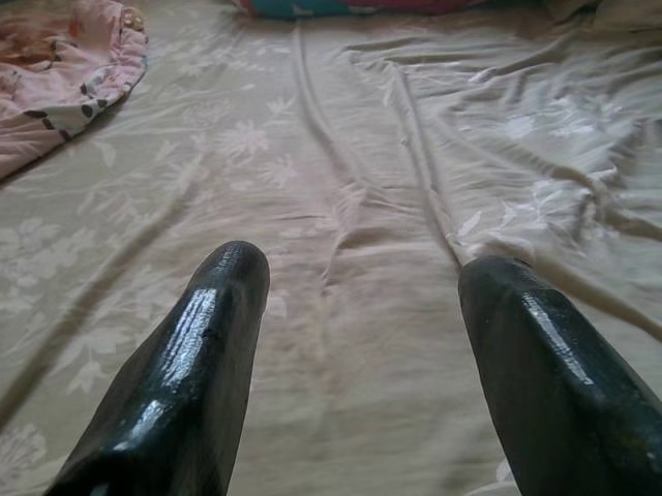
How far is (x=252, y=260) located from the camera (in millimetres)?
93

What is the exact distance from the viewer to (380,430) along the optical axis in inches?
11.85

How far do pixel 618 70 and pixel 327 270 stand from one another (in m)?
0.571

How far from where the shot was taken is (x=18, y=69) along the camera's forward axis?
2.661 feet

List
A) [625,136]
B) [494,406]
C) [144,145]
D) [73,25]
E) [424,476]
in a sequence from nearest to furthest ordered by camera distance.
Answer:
[494,406], [424,476], [625,136], [144,145], [73,25]

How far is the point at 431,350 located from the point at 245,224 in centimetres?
25.1

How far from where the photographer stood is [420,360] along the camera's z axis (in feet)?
1.092

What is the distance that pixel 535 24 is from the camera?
76.4 cm

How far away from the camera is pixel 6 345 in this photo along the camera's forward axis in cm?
38.7

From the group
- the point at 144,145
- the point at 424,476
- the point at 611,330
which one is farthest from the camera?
the point at 144,145

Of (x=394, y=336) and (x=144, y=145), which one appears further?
(x=144, y=145)

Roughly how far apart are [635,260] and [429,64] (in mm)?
471

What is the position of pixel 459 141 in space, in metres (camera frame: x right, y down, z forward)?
(0.168, -0.146, 0.544)

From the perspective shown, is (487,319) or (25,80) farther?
(25,80)

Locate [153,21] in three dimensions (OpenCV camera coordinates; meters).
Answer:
(-0.432, -0.559, 0.992)

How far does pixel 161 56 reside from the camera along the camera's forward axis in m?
0.844

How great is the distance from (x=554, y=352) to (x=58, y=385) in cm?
40.9

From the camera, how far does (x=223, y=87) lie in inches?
28.53

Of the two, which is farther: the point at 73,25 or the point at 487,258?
the point at 73,25

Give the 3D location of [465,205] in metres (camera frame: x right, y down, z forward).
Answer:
(0.146, -0.051, 0.453)

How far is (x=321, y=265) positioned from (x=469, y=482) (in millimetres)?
225

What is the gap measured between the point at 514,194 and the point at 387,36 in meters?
0.497

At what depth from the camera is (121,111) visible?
0.697 meters
